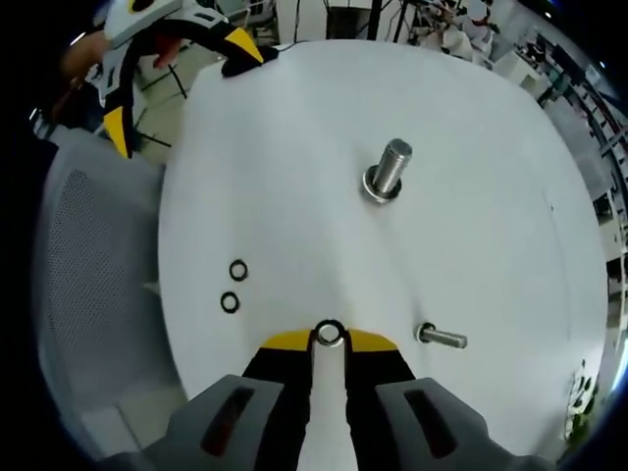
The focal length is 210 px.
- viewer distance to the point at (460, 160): 20 centimeters
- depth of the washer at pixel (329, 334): 12 centimeters
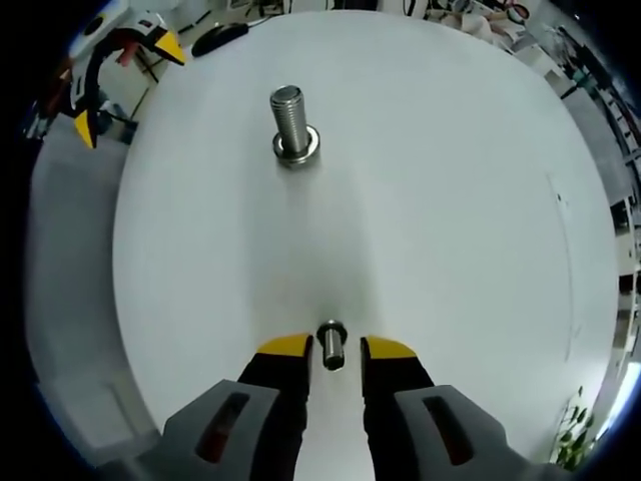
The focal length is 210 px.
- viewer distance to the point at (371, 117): 17 centimeters
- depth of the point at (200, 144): 17 centimeters
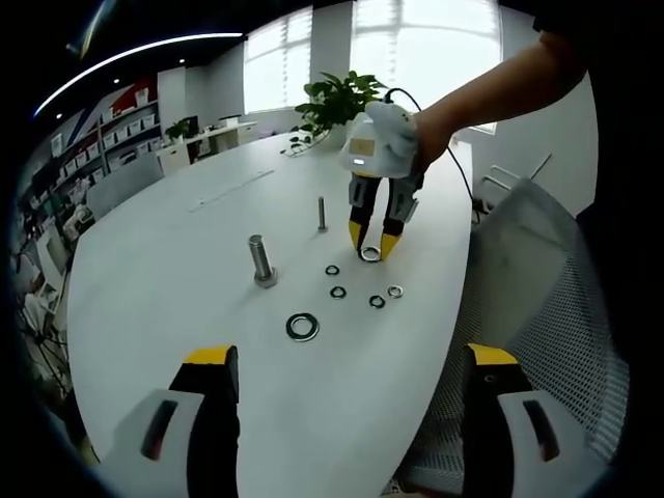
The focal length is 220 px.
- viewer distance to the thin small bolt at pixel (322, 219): 35 centimeters
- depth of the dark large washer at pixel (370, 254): 32 centimeters
